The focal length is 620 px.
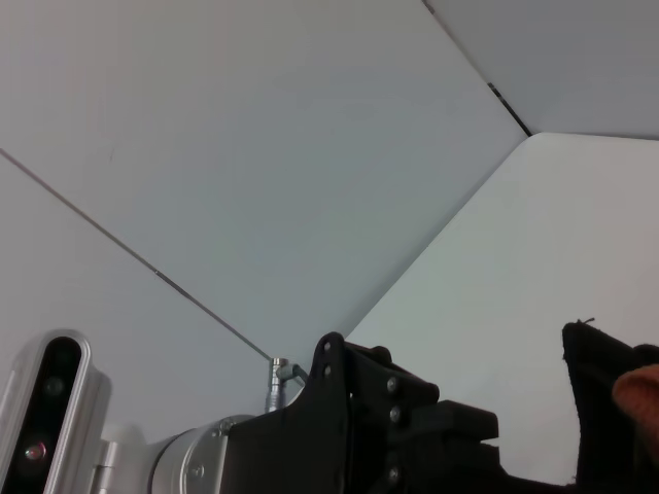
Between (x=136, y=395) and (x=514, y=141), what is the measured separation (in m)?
0.519

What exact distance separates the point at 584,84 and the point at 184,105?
1.238 ft

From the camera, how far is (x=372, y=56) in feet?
2.191

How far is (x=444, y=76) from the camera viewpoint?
0.699 meters

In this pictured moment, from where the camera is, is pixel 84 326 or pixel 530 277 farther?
pixel 84 326

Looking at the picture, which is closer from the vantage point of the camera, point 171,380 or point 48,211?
point 48,211

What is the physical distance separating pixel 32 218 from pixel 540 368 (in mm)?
475

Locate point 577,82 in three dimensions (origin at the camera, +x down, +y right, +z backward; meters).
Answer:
(-0.152, 0.220, -0.575)

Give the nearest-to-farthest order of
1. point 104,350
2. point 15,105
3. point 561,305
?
point 561,305
point 15,105
point 104,350

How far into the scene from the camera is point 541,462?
423 mm

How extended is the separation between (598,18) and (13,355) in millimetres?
605

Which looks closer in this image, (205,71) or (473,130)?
(205,71)

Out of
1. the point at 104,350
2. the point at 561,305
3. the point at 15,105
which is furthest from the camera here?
the point at 104,350

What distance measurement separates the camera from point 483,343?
0.544 m

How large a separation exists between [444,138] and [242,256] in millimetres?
267

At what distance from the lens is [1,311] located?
1.996 ft

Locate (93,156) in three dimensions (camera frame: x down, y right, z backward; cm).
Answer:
(-8.8, -23.3, -60.3)

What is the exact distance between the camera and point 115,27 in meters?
0.582

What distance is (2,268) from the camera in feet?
1.967

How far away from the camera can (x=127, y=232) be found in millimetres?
631

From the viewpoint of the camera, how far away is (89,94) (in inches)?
23.16

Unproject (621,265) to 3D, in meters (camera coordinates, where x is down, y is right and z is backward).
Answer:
(0.013, 0.221, -0.488)

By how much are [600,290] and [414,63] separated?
1.084ft
